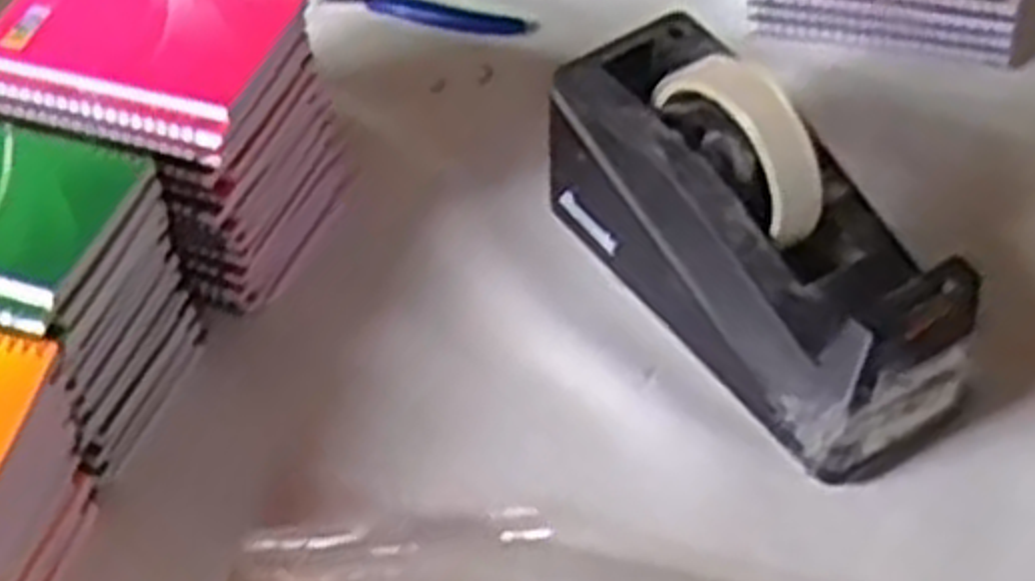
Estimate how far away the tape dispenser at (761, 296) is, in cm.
59.9
